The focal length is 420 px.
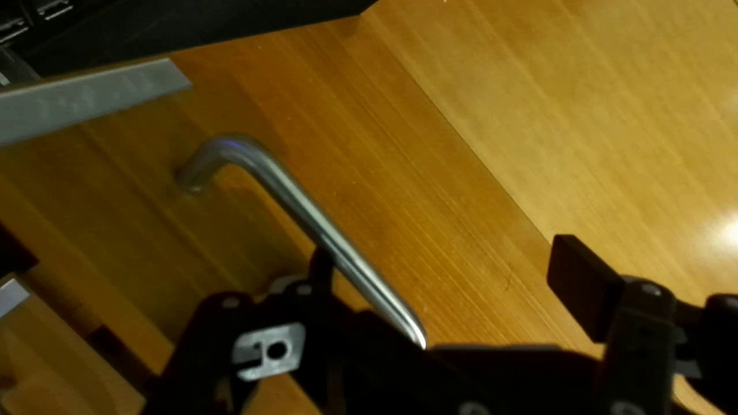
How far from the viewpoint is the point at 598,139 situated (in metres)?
0.449

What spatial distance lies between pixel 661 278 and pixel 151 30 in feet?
2.489

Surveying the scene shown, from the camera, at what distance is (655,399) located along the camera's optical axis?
0.234ft

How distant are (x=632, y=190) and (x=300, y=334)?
0.475m

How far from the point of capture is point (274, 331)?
0.364 ft

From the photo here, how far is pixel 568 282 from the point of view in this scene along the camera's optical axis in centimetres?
15.3

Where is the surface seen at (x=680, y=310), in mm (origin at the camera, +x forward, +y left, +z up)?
(115, -84, -28)

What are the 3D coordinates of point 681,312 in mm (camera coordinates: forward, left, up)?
(114, -84, -28)

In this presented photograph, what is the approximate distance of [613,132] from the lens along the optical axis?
45.0 centimetres

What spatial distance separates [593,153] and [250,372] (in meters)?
0.446

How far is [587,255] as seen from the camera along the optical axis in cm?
14.2

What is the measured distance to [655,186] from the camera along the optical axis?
0.470 metres

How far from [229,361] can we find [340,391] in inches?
1.03

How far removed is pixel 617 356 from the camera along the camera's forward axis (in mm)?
84

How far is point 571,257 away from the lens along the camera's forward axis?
0.492 feet

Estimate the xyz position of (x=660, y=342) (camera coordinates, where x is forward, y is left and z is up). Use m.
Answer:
(0.089, -0.061, -0.028)
